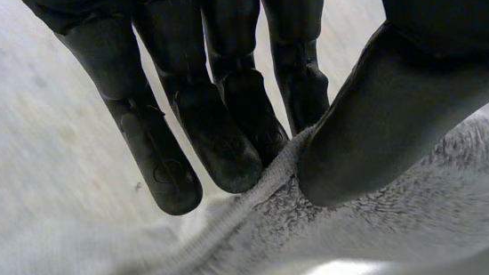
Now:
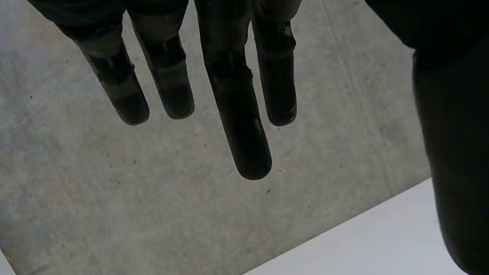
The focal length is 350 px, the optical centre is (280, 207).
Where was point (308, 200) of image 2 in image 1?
out of view
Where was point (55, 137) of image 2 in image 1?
out of view
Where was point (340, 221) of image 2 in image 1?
out of view
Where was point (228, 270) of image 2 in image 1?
out of view
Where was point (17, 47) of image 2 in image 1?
out of view
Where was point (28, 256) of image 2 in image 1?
out of view
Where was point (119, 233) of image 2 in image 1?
out of view
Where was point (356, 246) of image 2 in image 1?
out of view
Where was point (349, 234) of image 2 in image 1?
out of view
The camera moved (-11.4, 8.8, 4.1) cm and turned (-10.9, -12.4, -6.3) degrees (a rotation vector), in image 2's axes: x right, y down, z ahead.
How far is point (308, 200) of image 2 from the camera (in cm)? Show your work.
In image 1: out of view, so can't triangulate
Estimated depth ≈ 56.6 cm
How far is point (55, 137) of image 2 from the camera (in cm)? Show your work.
In image 1: out of view, so can't triangulate
Estimated depth ≈ 46.1 cm
